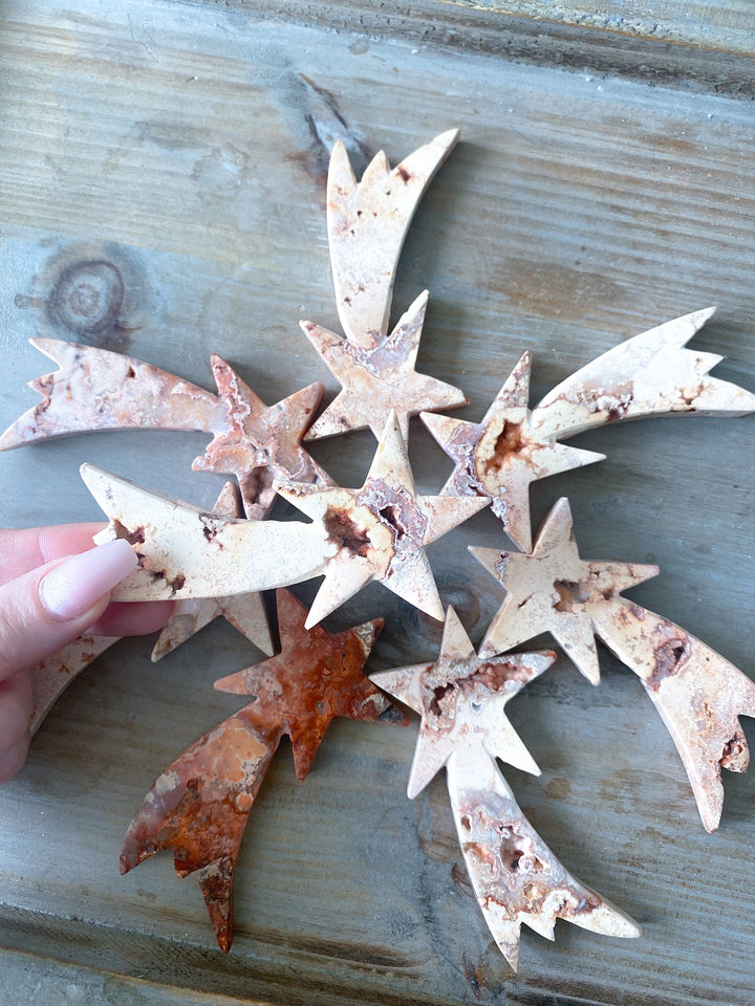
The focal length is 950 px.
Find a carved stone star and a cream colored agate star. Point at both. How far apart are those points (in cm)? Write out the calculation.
Carved stone star: pixel (246, 752), depth ≈ 19.8 cm
Cream colored agate star: pixel (488, 796), depth ≈ 19.6 cm
Difference in the image plane ≈ 5.1 cm
Depth difference = 19.8 − 19.6 = 0.2 cm
Distance = √(difference in the image plane² + depth difference²) = √(5.1² + 0.2²) = 5.1 cm
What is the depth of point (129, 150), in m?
0.207
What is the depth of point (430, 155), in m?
0.199
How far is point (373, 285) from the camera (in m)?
0.200
